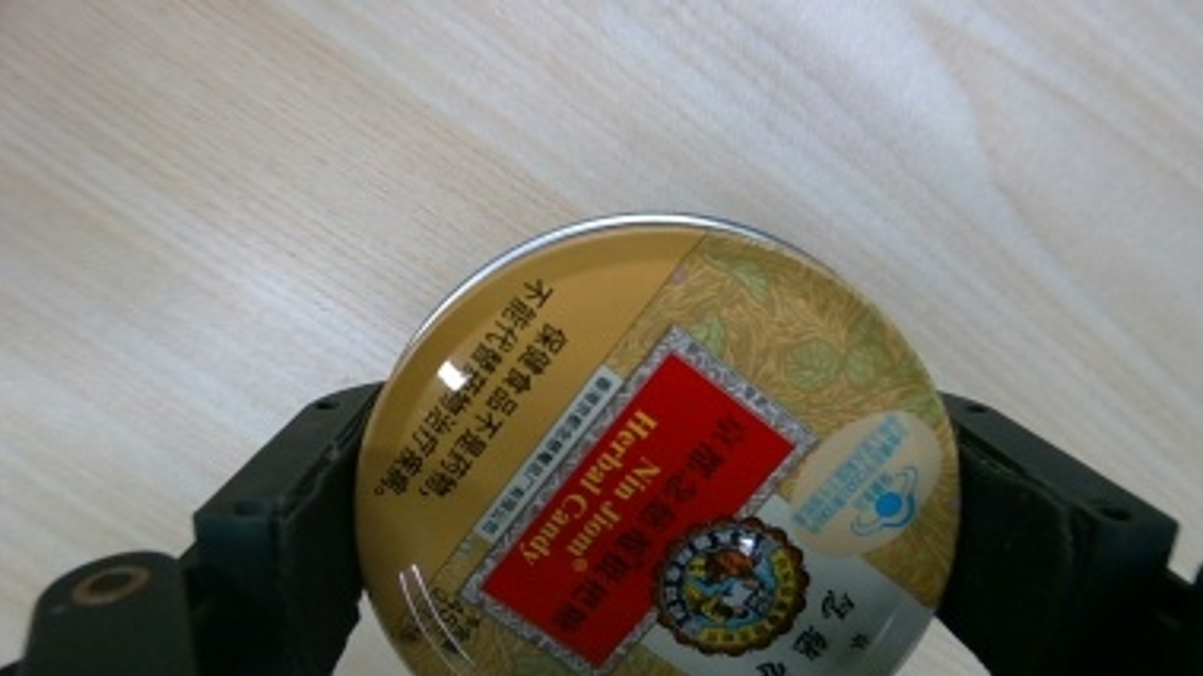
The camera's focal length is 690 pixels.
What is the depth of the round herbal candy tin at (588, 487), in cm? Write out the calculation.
Physical size ≈ 6.0 cm
Opposite edges: (357, 487), (953, 487)
Apparent size = 953 - 357 = 596 px
Depth = focal length · physical size / apparent size = 690 · 6.0 / 596 = 6.9 cm
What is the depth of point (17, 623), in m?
0.16
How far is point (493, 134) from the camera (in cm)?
13.9
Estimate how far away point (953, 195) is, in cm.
14.2
